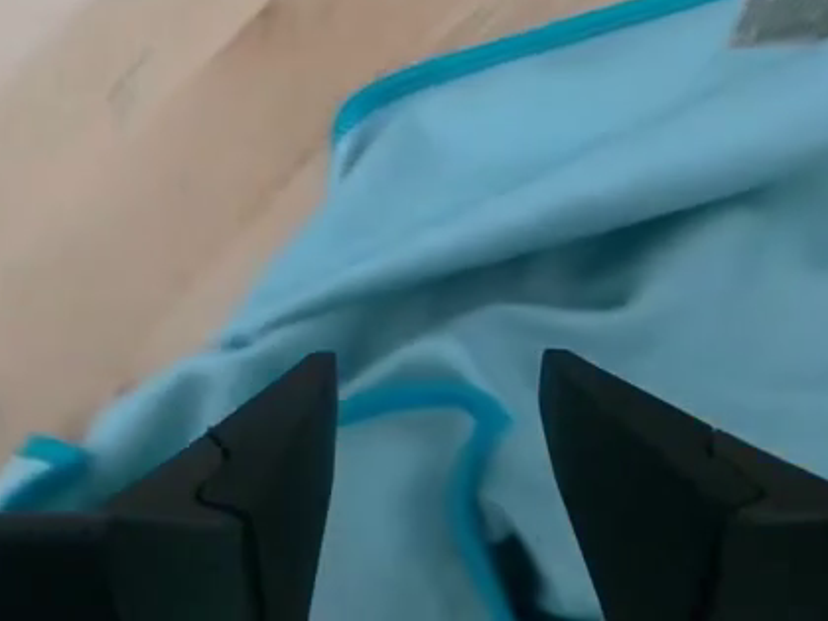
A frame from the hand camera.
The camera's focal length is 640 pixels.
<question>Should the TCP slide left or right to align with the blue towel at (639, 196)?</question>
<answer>Going by the photo, right.</answer>
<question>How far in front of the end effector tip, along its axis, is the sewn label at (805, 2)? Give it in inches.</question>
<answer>2.6 inches.</answer>
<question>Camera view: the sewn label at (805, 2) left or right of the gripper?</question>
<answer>Easy: right.</answer>
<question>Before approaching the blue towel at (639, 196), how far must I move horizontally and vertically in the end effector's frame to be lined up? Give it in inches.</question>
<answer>Go 1.8 inches right and 0.9 inches up.</answer>
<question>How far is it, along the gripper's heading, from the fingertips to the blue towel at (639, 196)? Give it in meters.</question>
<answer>0.039 meters along the approach axis.</answer>
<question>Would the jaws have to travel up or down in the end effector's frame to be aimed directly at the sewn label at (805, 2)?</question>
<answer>Move the gripper up.</answer>
